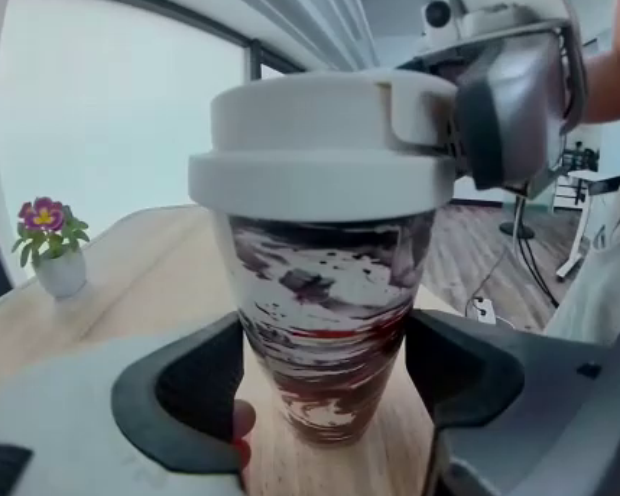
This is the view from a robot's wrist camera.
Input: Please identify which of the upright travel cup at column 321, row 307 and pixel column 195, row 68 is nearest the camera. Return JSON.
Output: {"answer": "upright travel cup at column 321, row 307"}
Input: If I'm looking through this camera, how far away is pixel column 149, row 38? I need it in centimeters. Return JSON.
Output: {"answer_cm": 66.1}
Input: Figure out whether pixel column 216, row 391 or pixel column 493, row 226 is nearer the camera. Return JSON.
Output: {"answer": "pixel column 216, row 391"}
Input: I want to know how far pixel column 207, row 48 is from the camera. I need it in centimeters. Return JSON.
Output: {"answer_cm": 98.0}
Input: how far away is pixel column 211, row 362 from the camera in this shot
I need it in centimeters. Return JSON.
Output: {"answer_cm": 8.5}
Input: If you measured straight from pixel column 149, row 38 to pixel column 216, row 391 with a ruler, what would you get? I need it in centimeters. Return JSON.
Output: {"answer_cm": 148.6}
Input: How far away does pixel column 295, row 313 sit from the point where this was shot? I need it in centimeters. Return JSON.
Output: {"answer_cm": 7.2}
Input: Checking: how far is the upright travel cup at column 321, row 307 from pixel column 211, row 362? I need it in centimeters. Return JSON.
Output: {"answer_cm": 5.6}
